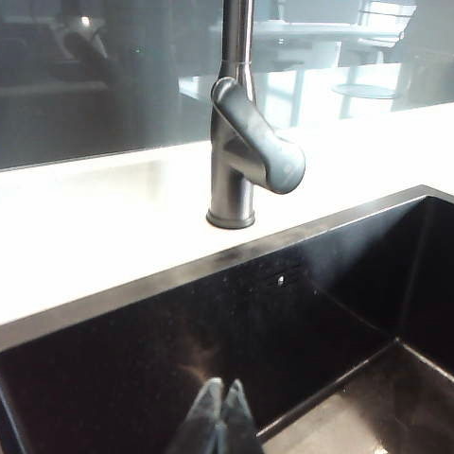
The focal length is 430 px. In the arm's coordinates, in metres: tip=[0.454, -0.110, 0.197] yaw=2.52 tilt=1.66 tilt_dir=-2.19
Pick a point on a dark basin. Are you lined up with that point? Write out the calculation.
Dark basin: pixel (336, 360)
Going straight down, the gripper lands: below the picture
Offset right in the picture ≈ 0.085 m
Offset up in the picture ≈ 0.313 m
Picture right, in the arm's axes = (cos(yaw), sin(yaw)) = (cos(2.52), sin(2.52)) = (-0.813, 0.582)
Picture up, in the arm's axes = (-sin(yaw), cos(yaw)) = (-0.582, -0.813)
Move = offset right * picture right + offset up * picture up = 0.085 * (-0.813, 0.582) + 0.313 * (-0.582, -0.813) = (-0.251, -0.205) m
Target = tip + move = (0.454, -0.110) + (-0.251, -0.205) = (0.203, -0.315) m
Length of the move = sqrt((-0.251)^2 + (-0.205)^2) = 0.324 m
Lined up (within 0.02 m)? 0.324 >= 0.02, so no
